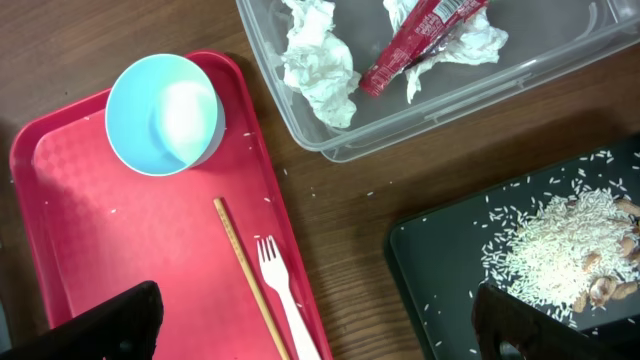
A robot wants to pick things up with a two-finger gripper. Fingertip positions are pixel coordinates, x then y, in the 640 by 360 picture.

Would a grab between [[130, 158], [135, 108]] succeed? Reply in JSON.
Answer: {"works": false, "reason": "too_narrow"}

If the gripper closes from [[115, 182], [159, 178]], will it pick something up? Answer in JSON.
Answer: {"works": false, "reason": "finger_hits_object"}

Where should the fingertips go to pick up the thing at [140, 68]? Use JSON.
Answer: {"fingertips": [[180, 46], [183, 109]]}

